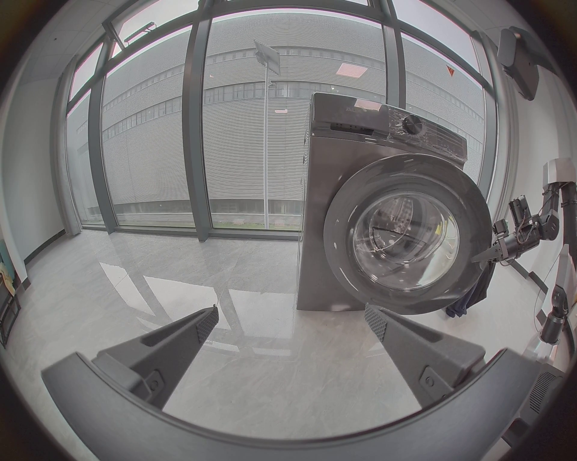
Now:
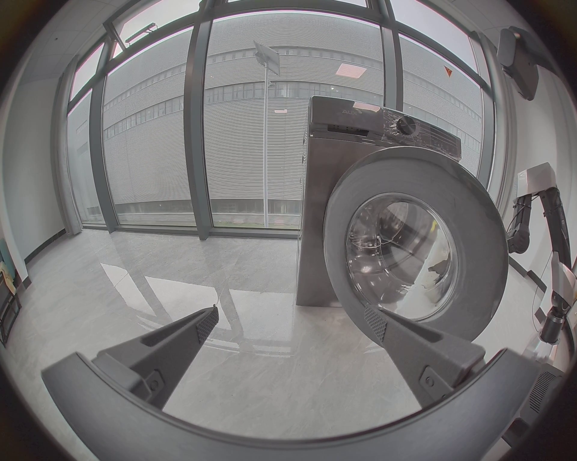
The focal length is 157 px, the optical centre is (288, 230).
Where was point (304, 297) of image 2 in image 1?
[305, 301]
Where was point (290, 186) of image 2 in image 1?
[291, 186]
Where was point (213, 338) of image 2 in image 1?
[213, 341]
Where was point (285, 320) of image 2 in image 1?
[286, 325]
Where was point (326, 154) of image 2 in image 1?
[329, 154]
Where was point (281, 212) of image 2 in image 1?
[281, 212]
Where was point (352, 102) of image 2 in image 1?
[355, 100]
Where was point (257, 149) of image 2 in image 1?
[258, 149]
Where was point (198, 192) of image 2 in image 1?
[197, 193]
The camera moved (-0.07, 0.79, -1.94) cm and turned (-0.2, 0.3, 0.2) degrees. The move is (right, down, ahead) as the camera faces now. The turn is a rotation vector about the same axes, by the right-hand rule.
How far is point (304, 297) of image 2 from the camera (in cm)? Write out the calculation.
Match in image 1: (305, 301)
Lens distortion: small
Without the rotation = (305, 301) rotated by (0.2, -0.3, -0.2) degrees = (304, 300)
Shift in y = 300 - 297 = 3 px, too small to triangulate
Depth ~ 67.5 cm
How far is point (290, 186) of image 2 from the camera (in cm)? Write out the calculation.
Match in image 1: (291, 186)
Lens distortion: small
Without the rotation = (291, 186) rotated by (0.2, -0.3, -0.2) degrees = (290, 185)
Shift in y = 185 - 186 = -1 px, too small to triangulate
Depth ~ 120.4 cm
